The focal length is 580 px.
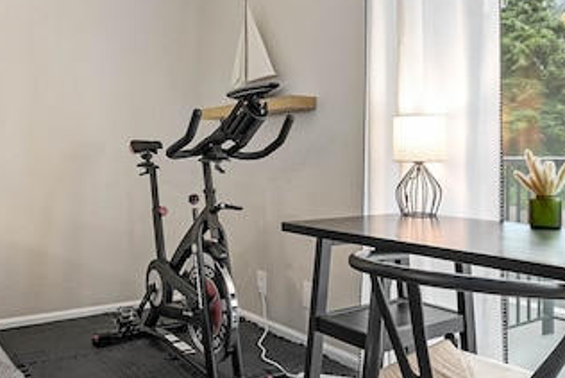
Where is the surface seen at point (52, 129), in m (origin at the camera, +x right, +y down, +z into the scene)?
(-1.42, -0.37, 3.54)

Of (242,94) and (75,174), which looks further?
(75,174)

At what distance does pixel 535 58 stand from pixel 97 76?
2.60m

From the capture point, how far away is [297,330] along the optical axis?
3.22 metres

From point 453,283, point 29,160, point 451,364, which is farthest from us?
point 29,160

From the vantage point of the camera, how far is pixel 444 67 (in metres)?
2.27

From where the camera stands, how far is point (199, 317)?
2.67 m

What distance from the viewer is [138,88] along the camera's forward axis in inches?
152

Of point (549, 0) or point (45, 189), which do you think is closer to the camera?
point (549, 0)

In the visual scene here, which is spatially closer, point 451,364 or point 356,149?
point 451,364

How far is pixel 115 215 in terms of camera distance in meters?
3.80

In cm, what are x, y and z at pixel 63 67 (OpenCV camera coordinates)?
(-137, -76, 356)

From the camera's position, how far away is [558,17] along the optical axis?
7.14 feet

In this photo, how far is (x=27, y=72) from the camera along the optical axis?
3.44 m

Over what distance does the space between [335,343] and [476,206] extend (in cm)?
116

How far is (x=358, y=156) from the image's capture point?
9.30 feet

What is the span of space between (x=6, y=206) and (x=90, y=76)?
0.96m

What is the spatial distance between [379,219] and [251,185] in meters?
1.57

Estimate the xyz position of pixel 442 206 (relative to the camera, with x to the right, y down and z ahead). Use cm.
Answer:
(62, 7, 228)

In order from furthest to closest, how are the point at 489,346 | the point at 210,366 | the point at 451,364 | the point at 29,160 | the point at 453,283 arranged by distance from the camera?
1. the point at 29,160
2. the point at 210,366
3. the point at 489,346
4. the point at 451,364
5. the point at 453,283

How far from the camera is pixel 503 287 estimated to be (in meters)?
1.11

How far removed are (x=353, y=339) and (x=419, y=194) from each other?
76 centimetres

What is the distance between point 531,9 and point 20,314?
3164 millimetres
